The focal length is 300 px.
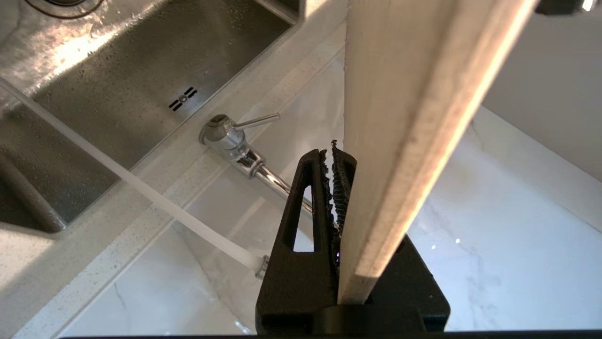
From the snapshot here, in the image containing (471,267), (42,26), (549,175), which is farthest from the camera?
(549,175)

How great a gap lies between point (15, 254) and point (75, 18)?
0.337m

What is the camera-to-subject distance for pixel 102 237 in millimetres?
454

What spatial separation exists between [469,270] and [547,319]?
142 millimetres

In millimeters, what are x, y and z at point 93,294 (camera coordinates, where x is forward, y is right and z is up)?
(458, -315, -189)

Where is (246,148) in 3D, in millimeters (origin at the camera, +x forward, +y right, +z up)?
(478, -84, 35)

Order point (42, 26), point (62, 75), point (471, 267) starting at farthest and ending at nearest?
point (471, 267) → point (62, 75) → point (42, 26)

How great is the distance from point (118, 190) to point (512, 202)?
67.7 centimetres

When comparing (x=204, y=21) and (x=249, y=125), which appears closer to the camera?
(x=249, y=125)

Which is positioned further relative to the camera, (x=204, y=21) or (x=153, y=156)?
(x=204, y=21)

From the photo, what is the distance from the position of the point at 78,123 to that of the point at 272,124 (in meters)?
0.309

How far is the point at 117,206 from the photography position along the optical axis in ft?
1.440

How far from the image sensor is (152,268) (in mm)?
483

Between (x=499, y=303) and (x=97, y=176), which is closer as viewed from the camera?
(x=97, y=176)

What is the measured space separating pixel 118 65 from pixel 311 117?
342mm

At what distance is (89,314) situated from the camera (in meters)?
0.450

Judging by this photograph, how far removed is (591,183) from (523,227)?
189mm

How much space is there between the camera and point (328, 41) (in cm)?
66.1

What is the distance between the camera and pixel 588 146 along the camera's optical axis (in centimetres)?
55.8

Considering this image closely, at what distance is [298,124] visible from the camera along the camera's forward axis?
1.941ft

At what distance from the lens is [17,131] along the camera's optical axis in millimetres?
437

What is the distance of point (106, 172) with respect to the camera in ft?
1.425

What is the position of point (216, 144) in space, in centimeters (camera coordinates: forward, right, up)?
(45.3, -12.5, 3.9)
